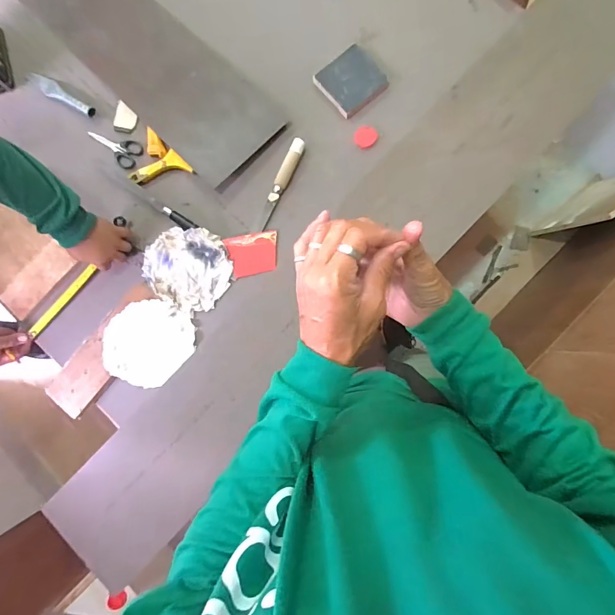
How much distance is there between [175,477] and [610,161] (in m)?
1.564

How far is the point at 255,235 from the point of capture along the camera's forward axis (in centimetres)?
78.3

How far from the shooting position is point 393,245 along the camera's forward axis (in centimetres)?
30.3

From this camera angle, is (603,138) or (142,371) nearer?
(142,371)

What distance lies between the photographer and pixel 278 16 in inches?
34.98

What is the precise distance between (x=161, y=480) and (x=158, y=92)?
826mm

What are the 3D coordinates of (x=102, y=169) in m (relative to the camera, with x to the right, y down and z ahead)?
(-0.451, -0.303, 0.826)

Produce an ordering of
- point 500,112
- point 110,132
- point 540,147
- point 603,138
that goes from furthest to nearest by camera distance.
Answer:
point 540,147, point 603,138, point 110,132, point 500,112

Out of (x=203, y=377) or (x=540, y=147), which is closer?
(x=203, y=377)

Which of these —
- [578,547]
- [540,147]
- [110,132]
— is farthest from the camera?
[540,147]

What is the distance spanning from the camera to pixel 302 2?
90.4cm

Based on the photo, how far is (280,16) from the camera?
88.8 cm

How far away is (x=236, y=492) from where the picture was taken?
1.074 ft

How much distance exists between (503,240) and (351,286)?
130.1cm

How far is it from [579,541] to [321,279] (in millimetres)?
211

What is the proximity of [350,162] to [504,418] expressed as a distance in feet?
1.933

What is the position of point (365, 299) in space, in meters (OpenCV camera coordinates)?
(0.046, -0.007, 0.304)

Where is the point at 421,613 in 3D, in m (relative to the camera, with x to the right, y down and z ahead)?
(0.052, 0.140, 0.172)

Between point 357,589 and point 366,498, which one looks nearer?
point 357,589

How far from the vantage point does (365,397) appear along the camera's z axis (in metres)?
0.466

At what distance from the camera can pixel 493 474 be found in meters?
0.272

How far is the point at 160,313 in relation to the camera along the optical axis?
2.532 feet

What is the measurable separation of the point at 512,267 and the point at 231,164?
3.497ft
